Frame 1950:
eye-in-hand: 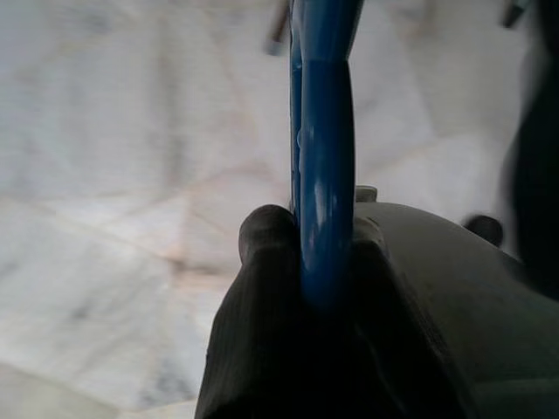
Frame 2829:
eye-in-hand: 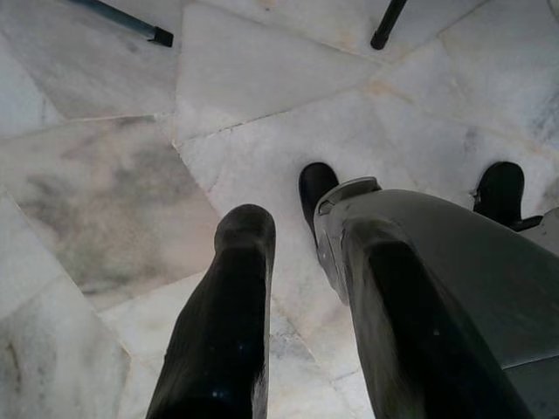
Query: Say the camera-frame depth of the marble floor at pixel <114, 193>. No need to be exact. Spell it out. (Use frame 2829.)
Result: sixty-three centimetres
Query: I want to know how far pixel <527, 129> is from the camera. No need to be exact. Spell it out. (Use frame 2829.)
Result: fifty-nine centimetres
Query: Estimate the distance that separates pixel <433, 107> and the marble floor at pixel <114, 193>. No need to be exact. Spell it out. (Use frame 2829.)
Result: fifty-six centimetres
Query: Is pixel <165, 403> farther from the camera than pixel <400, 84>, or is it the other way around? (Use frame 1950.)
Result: pixel <165, 403>
